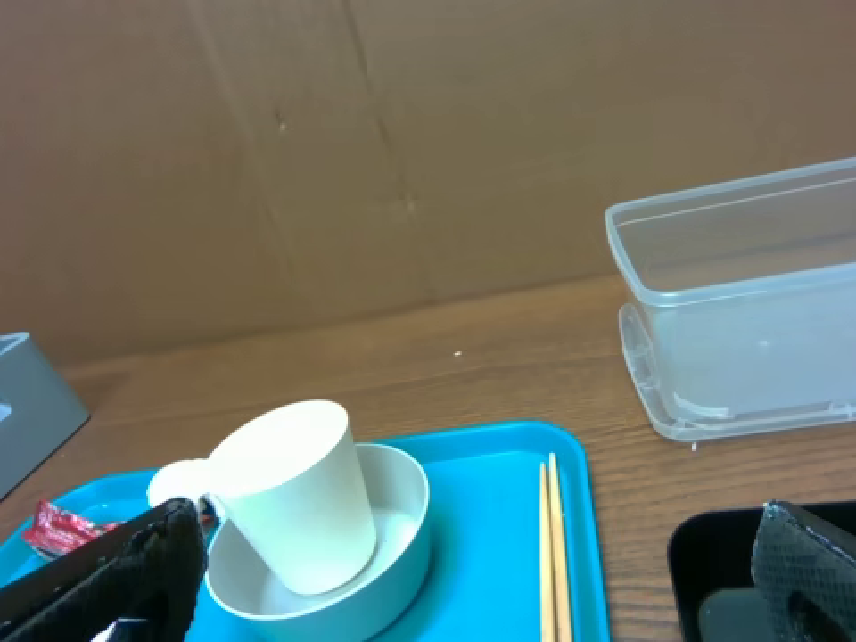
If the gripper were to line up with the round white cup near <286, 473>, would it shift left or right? left
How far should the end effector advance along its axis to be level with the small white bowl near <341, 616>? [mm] 114 mm
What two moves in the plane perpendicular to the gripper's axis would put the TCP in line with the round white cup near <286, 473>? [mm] 94 mm to the left; 115 mm down
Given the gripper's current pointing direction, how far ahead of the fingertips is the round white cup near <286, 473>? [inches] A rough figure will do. 6 in
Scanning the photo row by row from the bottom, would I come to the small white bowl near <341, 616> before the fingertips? yes
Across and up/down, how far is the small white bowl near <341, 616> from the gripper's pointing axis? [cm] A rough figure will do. 6 cm to the left; 17 cm down
